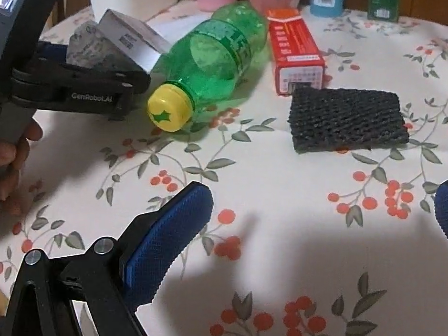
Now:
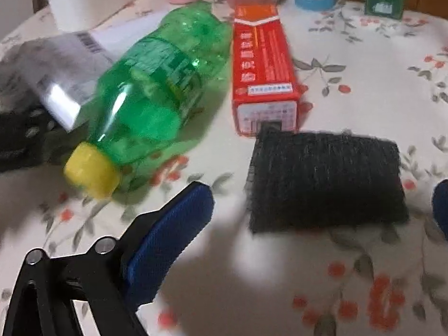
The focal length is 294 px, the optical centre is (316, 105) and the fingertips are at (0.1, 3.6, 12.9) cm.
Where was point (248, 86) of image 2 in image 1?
[287, 56]
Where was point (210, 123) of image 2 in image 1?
[254, 89]
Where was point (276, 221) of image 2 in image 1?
[311, 144]
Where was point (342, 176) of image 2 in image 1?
[358, 112]
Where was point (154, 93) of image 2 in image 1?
[221, 54]
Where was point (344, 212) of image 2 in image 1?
[361, 139]
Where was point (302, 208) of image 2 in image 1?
[330, 137]
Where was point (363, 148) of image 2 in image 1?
[373, 97]
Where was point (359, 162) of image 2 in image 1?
[371, 107]
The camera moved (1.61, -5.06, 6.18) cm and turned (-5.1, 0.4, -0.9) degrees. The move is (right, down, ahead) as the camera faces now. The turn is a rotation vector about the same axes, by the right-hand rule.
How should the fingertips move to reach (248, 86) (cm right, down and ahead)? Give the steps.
Match in image 1: (287, 56)
Lens distortion: small
With the camera's turn undone = (287, 56) rotated by (5.1, -0.4, 0.9) degrees = (285, 28)
Shift in y = 28 - 86 = -58 px
Pixels from centre = 28 - 105 = -77 px
Depth = (focal length * move down - pixels from centre * move ahead) / shift = (294 * (-5.06) - (-77) * 6.18) / (-58) = (-1487.64 - (-475.86)) / (-58) = -1011.78 / (-58) = 17.4 cm
Right of the camera = (x - centre x) * depth / focal length = (248 - 316) * 17.4 / 294 = -4.0 cm
Down from the camera = (y - centre y) * depth / focal length = (86 - 105) * 17.4 / 294 = -1.1 cm
Offset = (right, down, depth) - fingertips = (-4.0, -1.1, 17.4) - (0.1, 3.6, 12.9) = (-4.1, -4.7, 4.5) cm
Would the fingertips close on that exact spot? no
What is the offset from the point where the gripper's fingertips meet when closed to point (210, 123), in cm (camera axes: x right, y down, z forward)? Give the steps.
Match in image 1: (254, 89)
Lens distortion: small
With the camera's turn undone = (254, 89) rotated by (5.1, -0.4, 0.9) degrees = (252, 62)
Shift in y = 62 - 123 = -61 px
Pixels from centre = 62 - 105 = -43 px
Depth = (focal length * move down - pixels from centre * move ahead) / shift = (294 * (-5.06) - (-43) * 6.18) / (-61) = (-1487.64 - (-265.74)) / (-61) = -1221.9 / (-61) = 20.0 cm
Right of the camera ≈ -7.5 cm
Down from the camera ≈ 1.3 cm
Offset = (right, down, depth) - fingertips = (-7.5, 1.3, 20.0) - (0.1, 3.6, 12.9) = (-7.6, -2.3, 7.1) cm
Would the fingertips close on that exact spot? no
